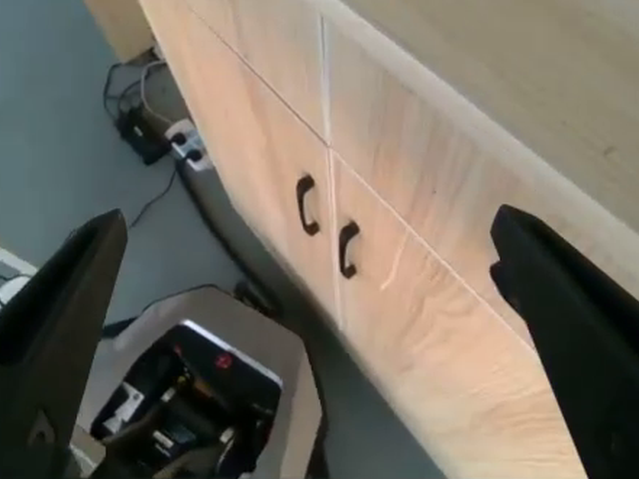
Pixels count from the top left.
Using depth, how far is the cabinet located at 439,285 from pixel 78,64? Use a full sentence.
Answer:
The real-world distance between the cabinet located at 439,285 and pixel 78,64 is approximately 143.5 cm.
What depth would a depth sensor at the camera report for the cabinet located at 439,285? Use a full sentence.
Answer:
In this image, the depth of the cabinet located at 439,285 is roughly 39.7 cm.
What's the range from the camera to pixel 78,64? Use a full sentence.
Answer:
From the viewpoint of this photo, pixel 78,64 is 140.1 cm away.
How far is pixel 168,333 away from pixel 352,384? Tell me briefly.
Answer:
The distance separating pixel 168,333 and pixel 352,384 is roughly 40.3 cm.
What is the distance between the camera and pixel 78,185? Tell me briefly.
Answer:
The camera sees pixel 78,185 at a depth of 120.8 cm.
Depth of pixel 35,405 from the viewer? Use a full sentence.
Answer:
The distance from the camera to pixel 35,405 comes out to 7.0 cm.
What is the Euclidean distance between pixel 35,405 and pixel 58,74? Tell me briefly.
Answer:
The distance from pixel 35,405 to pixel 58,74 is 160.1 cm.
